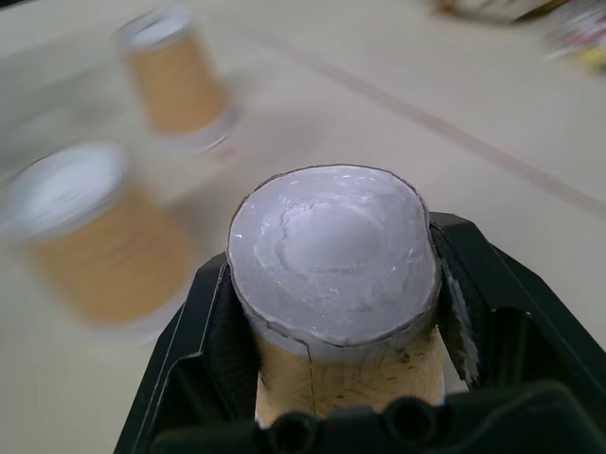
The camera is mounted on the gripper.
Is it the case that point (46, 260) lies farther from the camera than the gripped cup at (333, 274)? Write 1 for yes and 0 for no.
1
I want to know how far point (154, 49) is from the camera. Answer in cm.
About 24.0 cm.
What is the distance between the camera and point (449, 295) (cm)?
Depth: 7.0 cm.
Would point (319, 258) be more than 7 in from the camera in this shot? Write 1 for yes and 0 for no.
0
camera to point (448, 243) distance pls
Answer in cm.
Roughly 7.4 cm from the viewpoint.
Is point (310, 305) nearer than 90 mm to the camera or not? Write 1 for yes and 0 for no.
1
